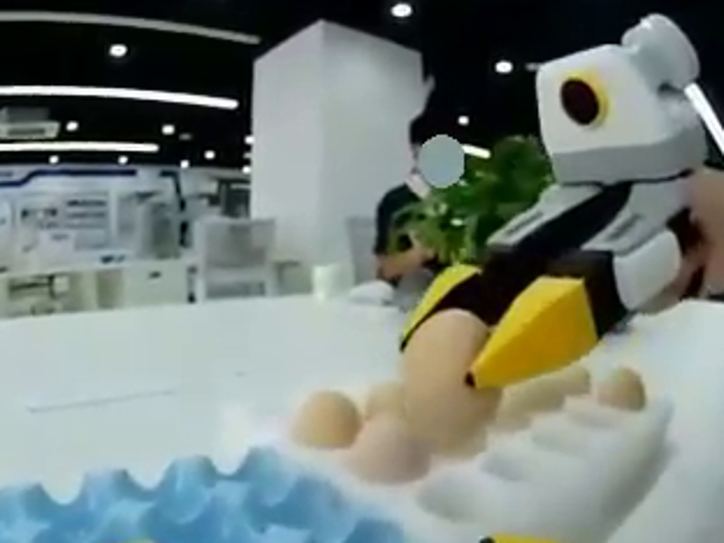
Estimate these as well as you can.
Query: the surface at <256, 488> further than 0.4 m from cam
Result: no
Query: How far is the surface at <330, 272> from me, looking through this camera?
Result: ~1.2 m
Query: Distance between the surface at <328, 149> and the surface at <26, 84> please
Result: ~3.3 m
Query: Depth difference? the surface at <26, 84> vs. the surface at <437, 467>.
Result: ~3.7 m
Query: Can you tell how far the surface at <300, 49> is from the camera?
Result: ~3.7 m
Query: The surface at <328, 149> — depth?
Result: ~3.5 m
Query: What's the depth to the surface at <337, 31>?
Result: ~3.6 m
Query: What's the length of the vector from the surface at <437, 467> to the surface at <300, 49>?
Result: ~3.9 m
